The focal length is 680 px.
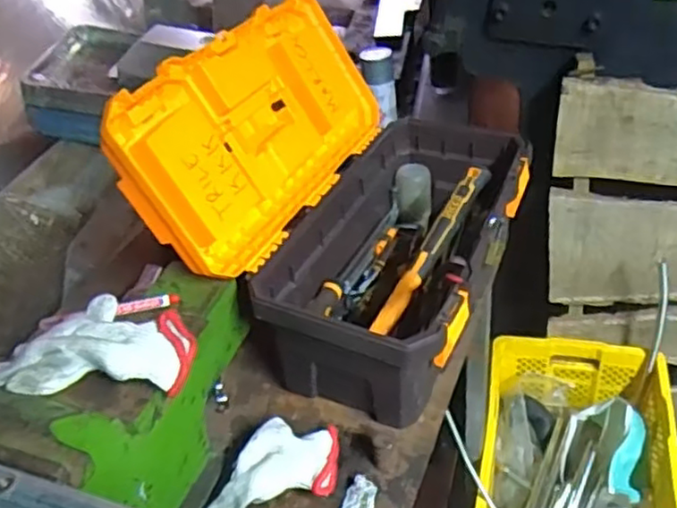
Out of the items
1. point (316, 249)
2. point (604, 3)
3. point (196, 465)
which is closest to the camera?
point (196, 465)

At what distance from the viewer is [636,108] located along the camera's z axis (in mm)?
1179

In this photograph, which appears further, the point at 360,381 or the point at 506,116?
the point at 506,116

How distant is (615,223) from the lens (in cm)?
129.1

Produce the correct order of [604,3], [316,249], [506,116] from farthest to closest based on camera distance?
[506,116], [604,3], [316,249]

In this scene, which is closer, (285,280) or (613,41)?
(285,280)

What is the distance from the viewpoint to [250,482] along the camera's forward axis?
2.119 ft

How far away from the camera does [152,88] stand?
70.9 cm

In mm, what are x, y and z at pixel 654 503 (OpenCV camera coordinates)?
(584, 461, 1229)

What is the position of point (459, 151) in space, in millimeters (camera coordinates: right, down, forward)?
(170, -143, 952)

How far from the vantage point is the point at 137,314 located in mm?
660

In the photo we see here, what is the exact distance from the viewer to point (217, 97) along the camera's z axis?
79.3cm

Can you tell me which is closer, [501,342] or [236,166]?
[236,166]

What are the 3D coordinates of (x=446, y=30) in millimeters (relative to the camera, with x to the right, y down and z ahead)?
(194, -399, 1221)

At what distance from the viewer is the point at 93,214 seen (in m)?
1.548

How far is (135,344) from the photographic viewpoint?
58.8 centimetres

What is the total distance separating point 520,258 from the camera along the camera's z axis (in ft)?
4.769

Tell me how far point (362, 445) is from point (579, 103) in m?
0.784

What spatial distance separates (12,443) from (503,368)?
108.5 centimetres

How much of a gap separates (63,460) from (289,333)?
29.5 centimetres

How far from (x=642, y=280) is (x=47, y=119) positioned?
141.5 cm

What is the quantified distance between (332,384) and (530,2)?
0.812m

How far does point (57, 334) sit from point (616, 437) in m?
1.020
